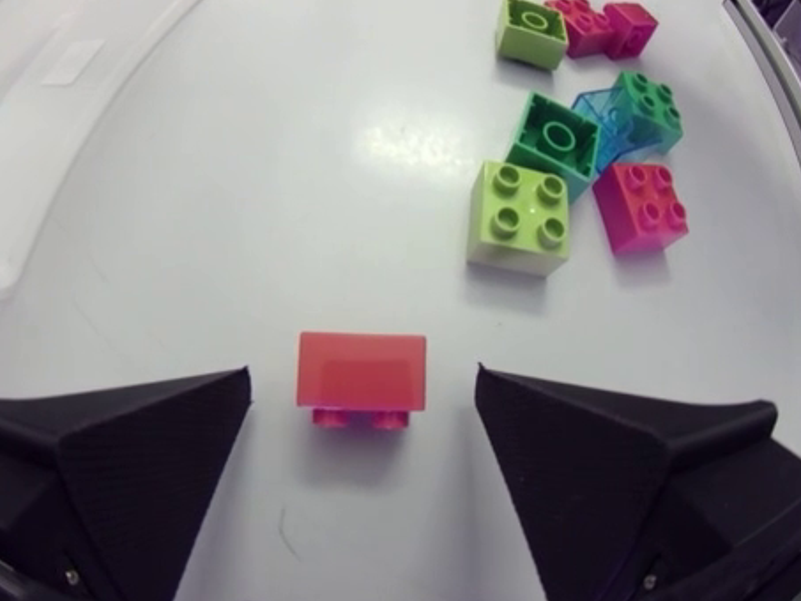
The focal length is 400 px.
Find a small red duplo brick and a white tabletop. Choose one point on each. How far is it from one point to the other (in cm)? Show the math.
Small red duplo brick: pixel (363, 373), depth ≈ 9.6 cm
White tabletop: pixel (257, 198), depth ≈ 14.5 cm
Gap across the image ≈ 6.6 cm
Depth gap = 14.5 - 9.6 = 4.9 cm
Distance = √(gap across the image² + depth gap²) = √(6.6² + 4.9²) = 8.2 cm
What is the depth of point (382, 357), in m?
0.097
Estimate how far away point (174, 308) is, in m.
0.132
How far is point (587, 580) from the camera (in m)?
0.049
